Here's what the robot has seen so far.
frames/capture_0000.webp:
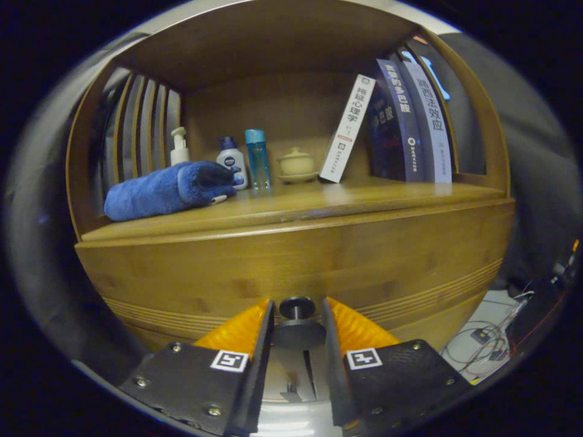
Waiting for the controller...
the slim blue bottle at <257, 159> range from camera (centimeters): 38.4
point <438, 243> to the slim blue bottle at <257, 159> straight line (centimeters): 35.6
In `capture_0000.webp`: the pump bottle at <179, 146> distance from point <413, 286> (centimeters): 47.8
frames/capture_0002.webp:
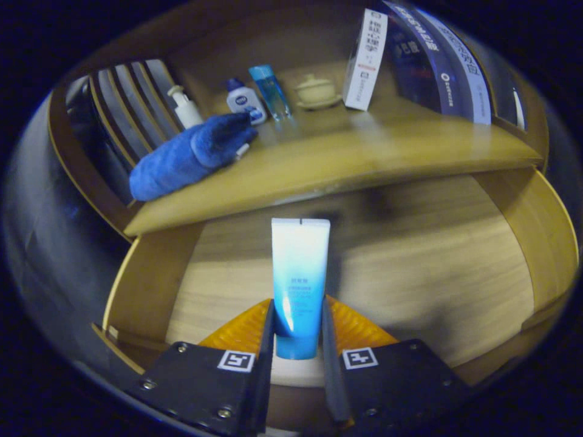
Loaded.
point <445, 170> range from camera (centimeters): 11.6
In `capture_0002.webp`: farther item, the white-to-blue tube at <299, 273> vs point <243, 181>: point <243, 181>
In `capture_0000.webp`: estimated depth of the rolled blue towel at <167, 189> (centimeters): 18.5
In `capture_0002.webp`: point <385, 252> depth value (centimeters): 19.1
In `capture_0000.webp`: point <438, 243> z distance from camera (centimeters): 12.8
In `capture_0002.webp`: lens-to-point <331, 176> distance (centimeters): 14.1
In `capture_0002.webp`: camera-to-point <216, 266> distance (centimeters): 26.1
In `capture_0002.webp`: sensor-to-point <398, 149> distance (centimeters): 14.7
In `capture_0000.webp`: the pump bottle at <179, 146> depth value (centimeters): 35.6
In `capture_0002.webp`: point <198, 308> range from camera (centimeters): 21.4
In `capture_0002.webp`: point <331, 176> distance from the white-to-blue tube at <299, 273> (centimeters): 8.1
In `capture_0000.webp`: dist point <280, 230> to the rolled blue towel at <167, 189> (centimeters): 14.8
